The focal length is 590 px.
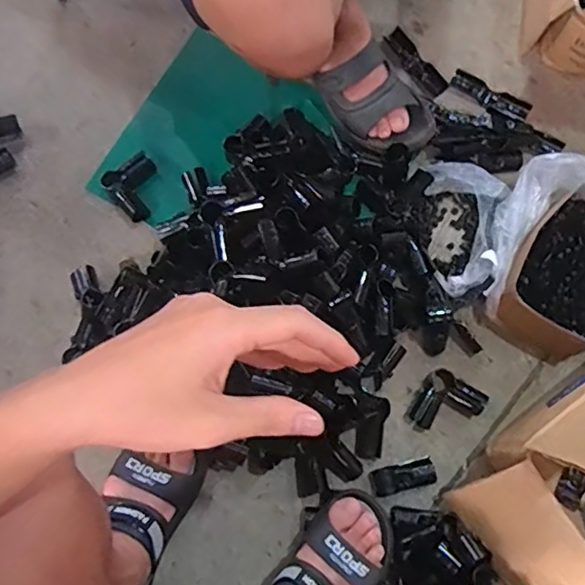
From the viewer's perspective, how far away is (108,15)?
3.025 feet

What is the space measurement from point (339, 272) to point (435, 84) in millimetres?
396

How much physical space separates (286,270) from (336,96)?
313 mm

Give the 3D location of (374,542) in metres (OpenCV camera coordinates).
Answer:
(0.100, 0.305, 0.718)

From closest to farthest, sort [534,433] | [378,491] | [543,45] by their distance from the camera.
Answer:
[534,433] < [378,491] < [543,45]

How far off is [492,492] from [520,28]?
0.710m

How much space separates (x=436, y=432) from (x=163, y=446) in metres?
0.584

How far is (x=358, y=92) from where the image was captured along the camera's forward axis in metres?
0.859

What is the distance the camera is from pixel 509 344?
2.743 feet

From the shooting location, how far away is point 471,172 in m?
0.849

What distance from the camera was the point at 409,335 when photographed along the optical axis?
829mm

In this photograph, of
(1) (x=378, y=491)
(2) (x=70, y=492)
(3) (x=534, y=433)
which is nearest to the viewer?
(2) (x=70, y=492)

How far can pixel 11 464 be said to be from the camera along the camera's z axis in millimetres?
296

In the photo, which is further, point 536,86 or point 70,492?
point 536,86

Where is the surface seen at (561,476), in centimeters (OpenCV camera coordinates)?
(32.7, 22.3, 71.8)

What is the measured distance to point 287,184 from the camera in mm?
750

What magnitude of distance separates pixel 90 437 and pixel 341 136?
63.9 centimetres

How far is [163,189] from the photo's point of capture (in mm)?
866

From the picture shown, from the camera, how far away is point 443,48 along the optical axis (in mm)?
944

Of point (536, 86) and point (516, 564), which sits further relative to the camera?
point (536, 86)

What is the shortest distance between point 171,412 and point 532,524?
1.763ft

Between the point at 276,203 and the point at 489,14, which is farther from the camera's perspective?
the point at 489,14

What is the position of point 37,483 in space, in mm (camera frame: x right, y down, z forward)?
(-160, 120, 370)
